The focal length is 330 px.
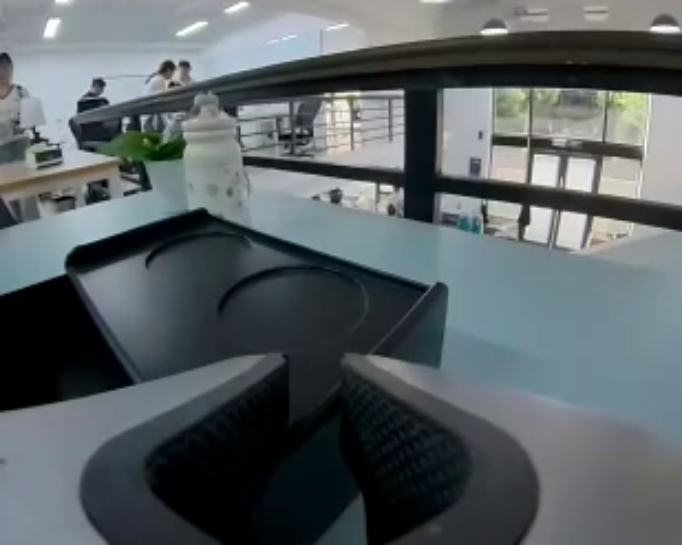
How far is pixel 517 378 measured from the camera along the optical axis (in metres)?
0.25

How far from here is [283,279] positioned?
220mm

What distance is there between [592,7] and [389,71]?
6834 mm

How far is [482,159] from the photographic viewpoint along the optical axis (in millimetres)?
7541

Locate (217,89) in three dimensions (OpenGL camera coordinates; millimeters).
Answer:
(-343, 501, -794)

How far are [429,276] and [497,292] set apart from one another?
0.08 metres

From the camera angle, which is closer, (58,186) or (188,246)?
(188,246)

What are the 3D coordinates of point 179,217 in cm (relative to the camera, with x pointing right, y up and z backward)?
(-15.0, 4.7, -28.8)

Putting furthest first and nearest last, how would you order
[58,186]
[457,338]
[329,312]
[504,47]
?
[58,186], [504,47], [457,338], [329,312]

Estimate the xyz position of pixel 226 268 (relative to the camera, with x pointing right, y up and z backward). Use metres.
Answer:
(-0.081, 0.001, -0.231)

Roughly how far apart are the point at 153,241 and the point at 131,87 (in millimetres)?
6341

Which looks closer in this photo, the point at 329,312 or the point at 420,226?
the point at 329,312

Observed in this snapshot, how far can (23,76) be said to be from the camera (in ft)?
12.81

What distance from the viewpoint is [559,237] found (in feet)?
22.68

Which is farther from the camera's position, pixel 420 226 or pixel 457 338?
pixel 420 226

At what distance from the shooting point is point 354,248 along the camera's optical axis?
0.46 m

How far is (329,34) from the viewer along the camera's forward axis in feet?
16.99

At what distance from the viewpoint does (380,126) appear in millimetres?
6008

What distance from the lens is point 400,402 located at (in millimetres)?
96

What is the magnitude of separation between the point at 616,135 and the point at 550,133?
55.90 inches

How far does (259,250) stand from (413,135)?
419mm

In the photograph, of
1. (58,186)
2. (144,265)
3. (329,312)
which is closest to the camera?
(329,312)

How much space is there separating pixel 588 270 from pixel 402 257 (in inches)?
9.16
